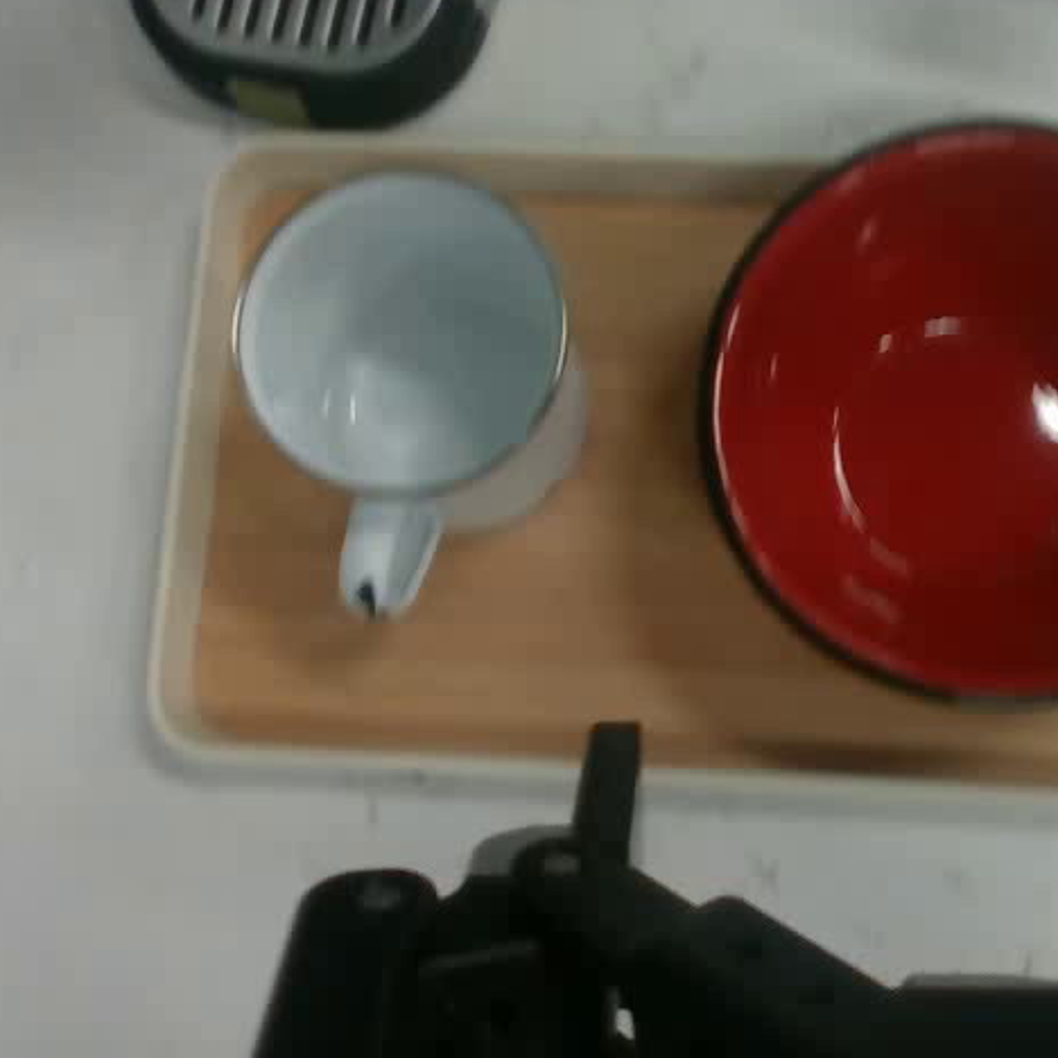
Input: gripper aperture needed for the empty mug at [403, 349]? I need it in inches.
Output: roughly 3.3 inches
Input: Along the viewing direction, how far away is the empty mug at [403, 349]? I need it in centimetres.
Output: roughly 38.3 centimetres
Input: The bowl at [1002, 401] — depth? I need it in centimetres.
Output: roughly 41.9 centimetres
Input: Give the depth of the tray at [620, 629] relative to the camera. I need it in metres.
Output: roughly 0.419 metres
